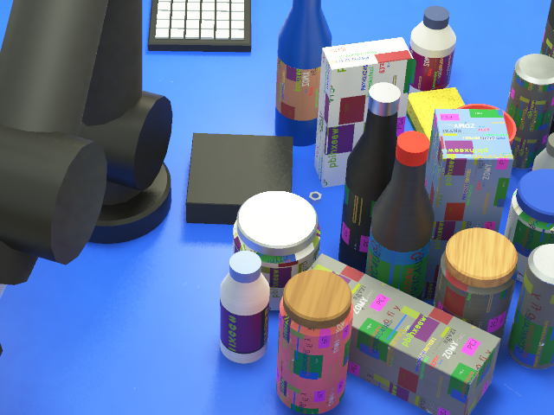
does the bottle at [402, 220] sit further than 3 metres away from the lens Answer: no
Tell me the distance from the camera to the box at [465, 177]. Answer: 1.25 metres
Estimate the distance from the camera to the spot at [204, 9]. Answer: 1.70 metres
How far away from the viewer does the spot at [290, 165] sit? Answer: 1.47 metres
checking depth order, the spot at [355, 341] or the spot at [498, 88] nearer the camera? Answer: the spot at [355, 341]
